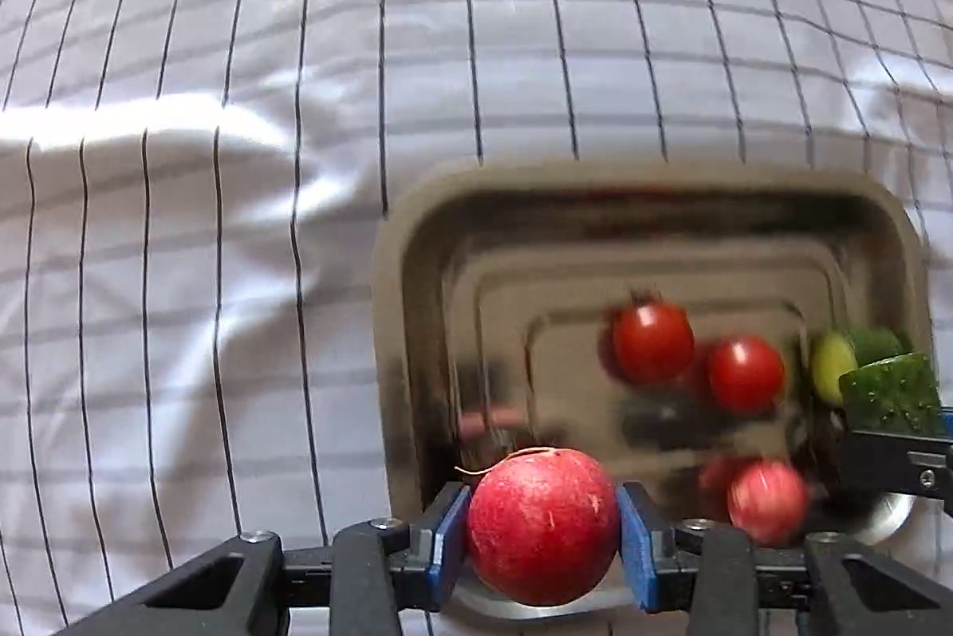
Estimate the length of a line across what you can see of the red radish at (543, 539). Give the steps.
Real size ≈ 3.8 cm
Edges: (543, 447), (543, 606)
Size in pixels = 606 − 447 = 159 px
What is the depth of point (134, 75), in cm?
23.0
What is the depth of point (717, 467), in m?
0.266
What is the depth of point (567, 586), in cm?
13.0
